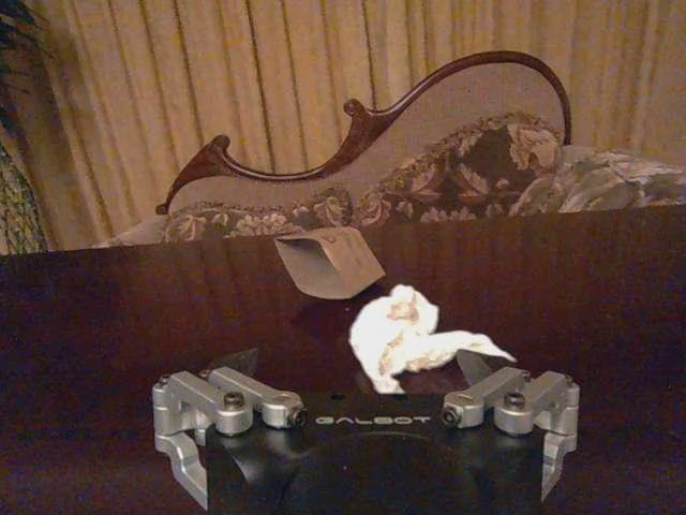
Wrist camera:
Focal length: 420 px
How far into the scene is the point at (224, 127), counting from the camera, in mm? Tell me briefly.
Seen from the camera, the point at (224, 127) lies at a depth of 2225 millimetres.
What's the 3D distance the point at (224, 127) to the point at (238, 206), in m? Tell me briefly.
A string stretched from the point at (224, 127) to the point at (238, 206) would measure 0.828 metres.
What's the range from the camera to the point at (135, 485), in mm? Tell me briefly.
From the lens, the point at (135, 485) is about 215 millimetres away.
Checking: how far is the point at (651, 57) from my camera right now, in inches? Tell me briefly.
Looking through the camera, the point at (651, 57) is about 76.6 inches away.
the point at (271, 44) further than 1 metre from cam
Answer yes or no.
Yes
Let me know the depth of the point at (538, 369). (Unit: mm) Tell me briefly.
The range from the camera to the point at (538, 369) is 259 millimetres.
